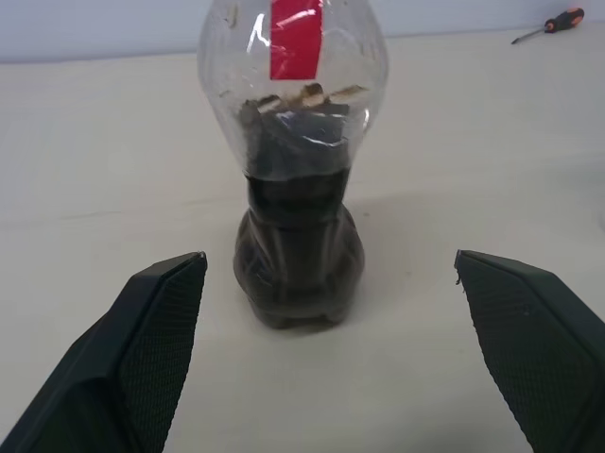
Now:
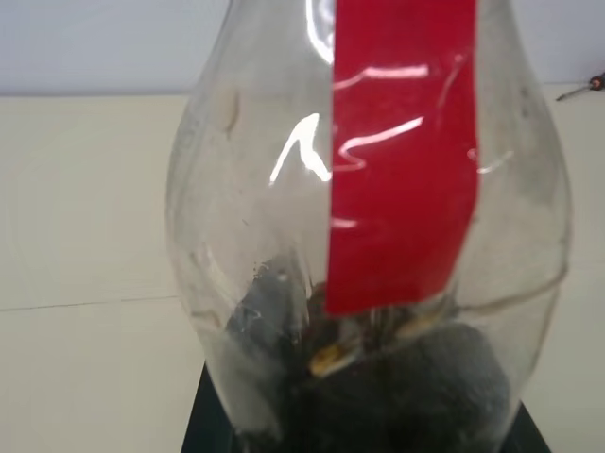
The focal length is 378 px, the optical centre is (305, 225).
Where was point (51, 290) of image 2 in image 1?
[66, 222]
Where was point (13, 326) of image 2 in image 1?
[39, 249]
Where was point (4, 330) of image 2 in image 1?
[31, 252]
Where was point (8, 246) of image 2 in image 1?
[22, 193]
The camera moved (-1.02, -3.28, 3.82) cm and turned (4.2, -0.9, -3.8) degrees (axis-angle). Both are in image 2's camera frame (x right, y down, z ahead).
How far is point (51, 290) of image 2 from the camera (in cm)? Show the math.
In image 1: (66, 222)
Lens distortion: small
Without the rotation = (66, 222) rotated by (-4.2, 0.9, 3.8) degrees = (74, 234)
Disparity in y = 234 - 290 = -56 px
Pixels from centre = 234 - 225 = 9 px
Depth = (focal length * move down - pixels from centre * move ahead) / disparity = (378 * (-3.28) - 9 * 3.82) / (-56) = (-1239.84 - 34.38) / (-56) = -1274.22 / (-56) = 22.8 cm
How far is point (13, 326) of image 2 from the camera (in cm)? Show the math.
In image 1: (39, 249)
Lens distortion: too large to triangulate
Estimated depth ≈ 19.9 cm
